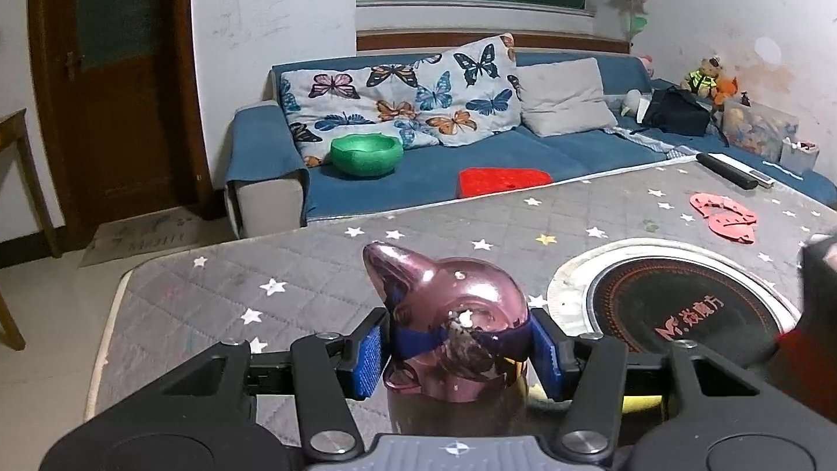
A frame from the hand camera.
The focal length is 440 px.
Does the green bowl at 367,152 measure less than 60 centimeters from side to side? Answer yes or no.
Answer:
yes
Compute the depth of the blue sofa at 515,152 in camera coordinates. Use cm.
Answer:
183.4
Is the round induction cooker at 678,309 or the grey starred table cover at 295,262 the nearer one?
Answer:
round induction cooker
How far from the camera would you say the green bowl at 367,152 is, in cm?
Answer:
144.5
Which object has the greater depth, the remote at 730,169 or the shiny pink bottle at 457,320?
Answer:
remote
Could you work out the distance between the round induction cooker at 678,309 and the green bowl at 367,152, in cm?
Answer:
122.4
